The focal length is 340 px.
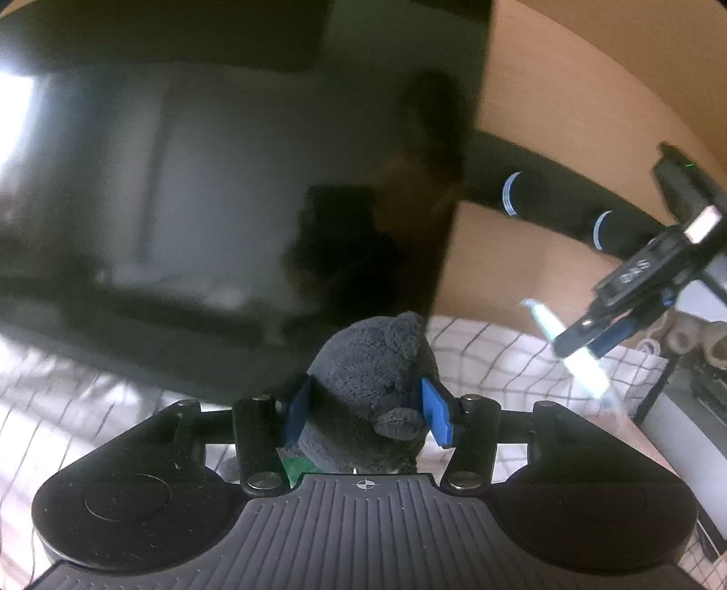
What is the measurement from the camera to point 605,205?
14.76 inches

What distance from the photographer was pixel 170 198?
0.23 m

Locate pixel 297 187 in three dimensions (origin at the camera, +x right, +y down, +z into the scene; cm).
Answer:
(-4.9, -8.1, 23.7)

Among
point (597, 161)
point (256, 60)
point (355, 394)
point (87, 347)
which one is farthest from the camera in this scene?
point (597, 161)

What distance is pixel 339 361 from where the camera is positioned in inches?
5.16

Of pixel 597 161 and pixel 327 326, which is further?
pixel 597 161

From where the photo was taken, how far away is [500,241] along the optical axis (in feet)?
1.31

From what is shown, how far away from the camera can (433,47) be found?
8.26 inches

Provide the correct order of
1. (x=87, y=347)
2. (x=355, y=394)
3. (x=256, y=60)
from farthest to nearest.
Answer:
(x=87, y=347)
(x=256, y=60)
(x=355, y=394)

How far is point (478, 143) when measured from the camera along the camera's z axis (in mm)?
344

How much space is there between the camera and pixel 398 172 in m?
0.24

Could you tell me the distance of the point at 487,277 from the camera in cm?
41.5

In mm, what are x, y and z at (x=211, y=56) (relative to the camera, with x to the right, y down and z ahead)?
(-120, -188, 194)

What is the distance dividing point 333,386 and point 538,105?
1.365 feet

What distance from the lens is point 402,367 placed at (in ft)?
0.42

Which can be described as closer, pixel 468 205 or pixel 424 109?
pixel 424 109

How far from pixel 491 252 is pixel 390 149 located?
226mm

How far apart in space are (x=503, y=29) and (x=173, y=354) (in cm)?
52.2

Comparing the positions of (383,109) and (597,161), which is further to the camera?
(597,161)

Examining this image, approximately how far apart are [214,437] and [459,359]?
0.39 meters

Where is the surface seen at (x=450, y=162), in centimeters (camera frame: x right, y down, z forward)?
(6.5, -10.5, 24.2)

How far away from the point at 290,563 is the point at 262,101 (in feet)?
0.86

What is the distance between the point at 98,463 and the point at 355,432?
0.09 metres
